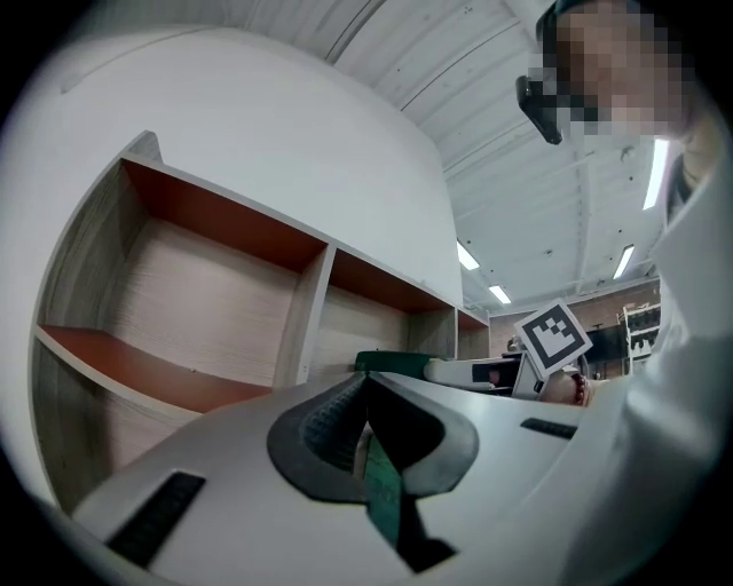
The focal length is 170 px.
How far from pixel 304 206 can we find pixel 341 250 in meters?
0.206

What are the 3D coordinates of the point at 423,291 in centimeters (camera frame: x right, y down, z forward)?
(10.6, -0.1, 30.4)

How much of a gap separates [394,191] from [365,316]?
0.467 meters

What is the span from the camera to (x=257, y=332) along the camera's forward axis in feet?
0.803

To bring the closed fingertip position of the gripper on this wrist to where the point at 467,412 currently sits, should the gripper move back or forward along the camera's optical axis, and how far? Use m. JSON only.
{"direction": "back", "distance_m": 0.055}

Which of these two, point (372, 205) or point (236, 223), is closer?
point (236, 223)

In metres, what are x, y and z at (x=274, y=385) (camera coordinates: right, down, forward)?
(-0.136, 0.141, 0.225)

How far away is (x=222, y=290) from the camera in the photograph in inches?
8.80

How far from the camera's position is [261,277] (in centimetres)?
26.5

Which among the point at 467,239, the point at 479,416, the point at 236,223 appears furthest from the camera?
the point at 467,239

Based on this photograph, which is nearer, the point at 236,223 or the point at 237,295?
the point at 236,223

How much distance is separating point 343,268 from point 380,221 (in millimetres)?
284

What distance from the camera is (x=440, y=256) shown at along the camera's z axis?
0.655 m

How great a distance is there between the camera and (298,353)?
170 millimetres

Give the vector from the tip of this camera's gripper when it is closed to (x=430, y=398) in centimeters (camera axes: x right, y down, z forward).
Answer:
(2.2, -0.4, -4.1)

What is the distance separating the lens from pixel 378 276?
0.274 meters

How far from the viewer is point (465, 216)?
6.538 ft

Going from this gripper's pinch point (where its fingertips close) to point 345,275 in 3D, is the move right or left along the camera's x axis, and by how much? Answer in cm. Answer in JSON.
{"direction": "left", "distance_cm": 4.0}

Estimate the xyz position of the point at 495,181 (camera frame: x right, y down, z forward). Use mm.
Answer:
(1409, -1193, 1419)

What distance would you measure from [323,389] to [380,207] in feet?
1.697

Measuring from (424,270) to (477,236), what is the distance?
2387 millimetres

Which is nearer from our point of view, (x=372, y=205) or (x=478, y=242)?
(x=372, y=205)

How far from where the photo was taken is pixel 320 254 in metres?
0.223

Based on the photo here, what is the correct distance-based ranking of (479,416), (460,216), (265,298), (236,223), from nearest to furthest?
(479,416), (236,223), (265,298), (460,216)

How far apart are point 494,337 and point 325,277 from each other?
5.793 meters

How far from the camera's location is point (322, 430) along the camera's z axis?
0.063m

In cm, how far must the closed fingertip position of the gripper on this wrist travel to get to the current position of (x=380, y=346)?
28.4
